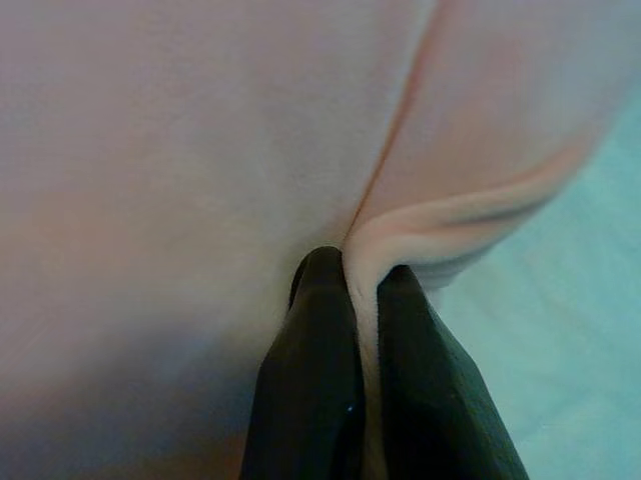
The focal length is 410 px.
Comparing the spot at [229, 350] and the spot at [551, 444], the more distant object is the spot at [551, 444].
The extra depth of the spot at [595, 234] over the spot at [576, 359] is 48 mm.
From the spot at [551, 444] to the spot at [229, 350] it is 217 mm.
